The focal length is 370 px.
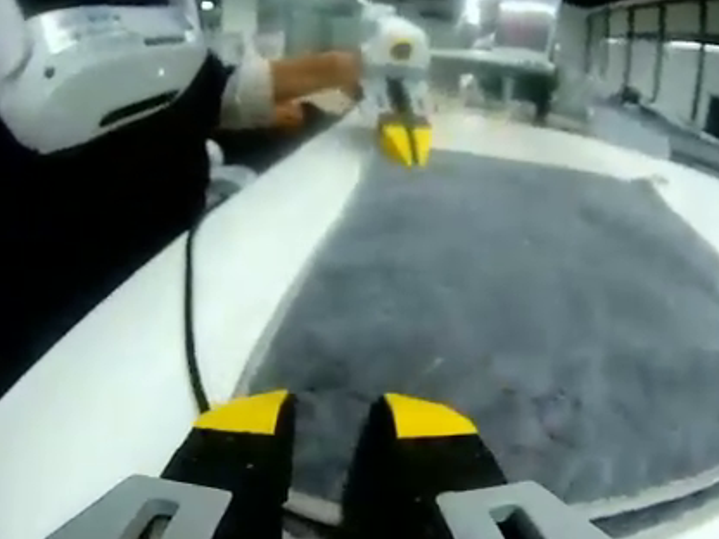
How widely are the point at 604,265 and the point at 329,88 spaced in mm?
401

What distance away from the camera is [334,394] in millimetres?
123

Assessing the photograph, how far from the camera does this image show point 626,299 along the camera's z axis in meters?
0.16

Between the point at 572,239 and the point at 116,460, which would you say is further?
the point at 572,239

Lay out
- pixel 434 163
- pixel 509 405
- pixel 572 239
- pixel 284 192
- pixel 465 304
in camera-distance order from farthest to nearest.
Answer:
pixel 434 163, pixel 284 192, pixel 572 239, pixel 465 304, pixel 509 405

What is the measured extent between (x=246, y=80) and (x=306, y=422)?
46.1cm

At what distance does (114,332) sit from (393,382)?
0.13m

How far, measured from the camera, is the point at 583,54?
4.17 metres

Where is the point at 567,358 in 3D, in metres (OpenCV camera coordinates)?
(0.090, 0.040, 0.137)

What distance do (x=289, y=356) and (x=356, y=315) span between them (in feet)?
0.11

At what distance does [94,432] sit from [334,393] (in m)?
0.09

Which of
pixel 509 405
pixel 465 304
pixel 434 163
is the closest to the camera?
pixel 509 405

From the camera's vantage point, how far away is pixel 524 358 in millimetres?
137

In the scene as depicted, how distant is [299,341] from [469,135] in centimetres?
47.2

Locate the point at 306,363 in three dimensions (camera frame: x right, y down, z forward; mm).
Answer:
(-19, 36, 134)

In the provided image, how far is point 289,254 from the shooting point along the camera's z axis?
8.27 inches

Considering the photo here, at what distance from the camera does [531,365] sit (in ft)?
0.44

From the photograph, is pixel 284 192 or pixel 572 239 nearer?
pixel 572 239

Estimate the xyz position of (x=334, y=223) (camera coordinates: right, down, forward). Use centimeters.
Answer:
(-1.6, -3.0, 23.9)

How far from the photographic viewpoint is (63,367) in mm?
118

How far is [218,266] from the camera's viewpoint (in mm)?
195

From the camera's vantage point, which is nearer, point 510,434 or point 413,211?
point 510,434

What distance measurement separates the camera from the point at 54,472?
0.259 ft
